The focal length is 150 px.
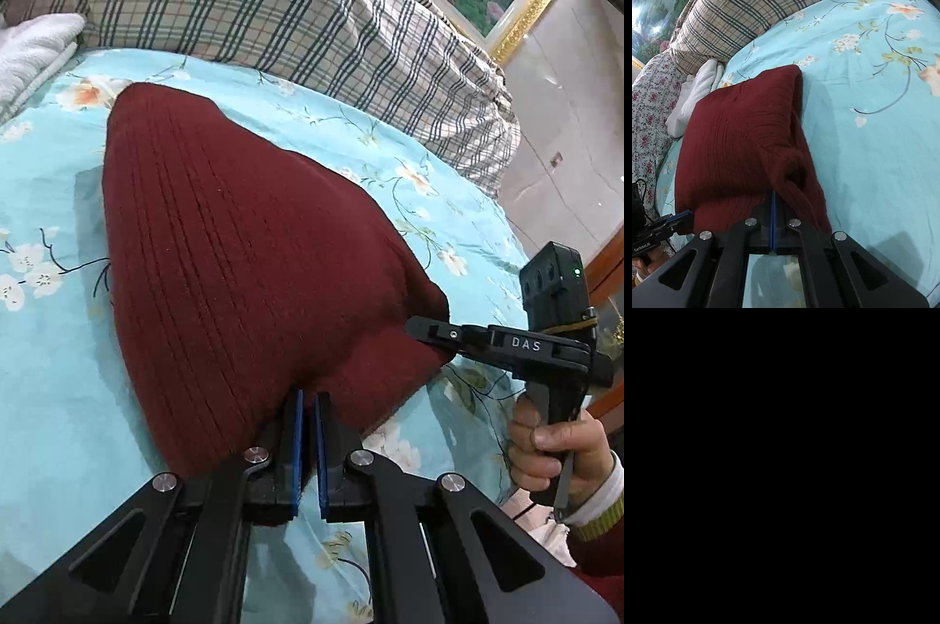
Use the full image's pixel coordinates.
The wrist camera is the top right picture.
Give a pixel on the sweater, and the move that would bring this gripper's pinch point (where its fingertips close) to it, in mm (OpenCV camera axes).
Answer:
(737,142), offset (-35, -50, 0)

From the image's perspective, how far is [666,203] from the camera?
327 mm

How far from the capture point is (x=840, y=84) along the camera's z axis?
162mm

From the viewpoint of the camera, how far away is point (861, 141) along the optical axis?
0.378 ft

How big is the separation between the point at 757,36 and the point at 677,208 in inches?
23.43

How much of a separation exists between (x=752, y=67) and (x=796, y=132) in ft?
1.093

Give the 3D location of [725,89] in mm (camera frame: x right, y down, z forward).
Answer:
(-112, -123, 240)

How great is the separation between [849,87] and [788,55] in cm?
20.0

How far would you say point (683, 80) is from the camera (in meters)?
0.603

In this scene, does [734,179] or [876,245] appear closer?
[876,245]

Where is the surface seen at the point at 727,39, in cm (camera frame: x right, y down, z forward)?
(-22.2, -46.2, 41.4)

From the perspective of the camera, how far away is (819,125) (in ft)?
0.495

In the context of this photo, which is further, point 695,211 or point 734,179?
point 695,211

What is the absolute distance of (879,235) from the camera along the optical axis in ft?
0.229

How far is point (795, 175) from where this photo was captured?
108 mm

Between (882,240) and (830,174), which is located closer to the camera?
(882,240)

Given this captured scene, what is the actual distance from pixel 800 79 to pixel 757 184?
157 millimetres

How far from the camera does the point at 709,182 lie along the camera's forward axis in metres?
0.134
